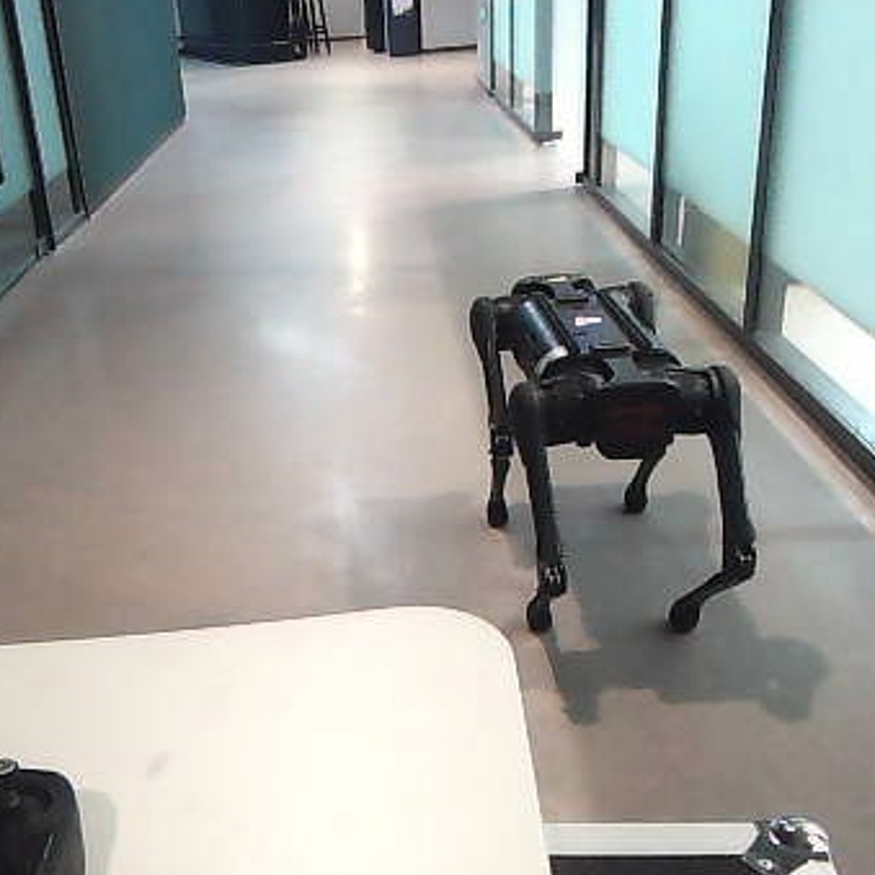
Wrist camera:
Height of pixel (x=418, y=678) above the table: 0.0 centimeters
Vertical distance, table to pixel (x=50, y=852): 3.6 centimeters
